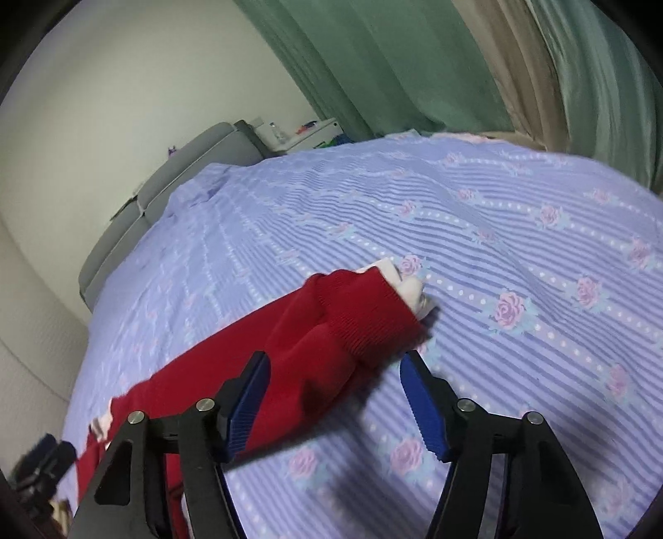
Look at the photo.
less depth (the spot at pixel (298, 435) vs the spot at pixel (228, 87)):
the spot at pixel (298, 435)
deeper object, the spot at pixel (465, 261) vs the spot at pixel (284, 149):
the spot at pixel (284, 149)
depth of the spot at pixel (246, 348):
19cm
spatial distance the spot at pixel (298, 435) to the spot at pixel (337, 185):
30cm
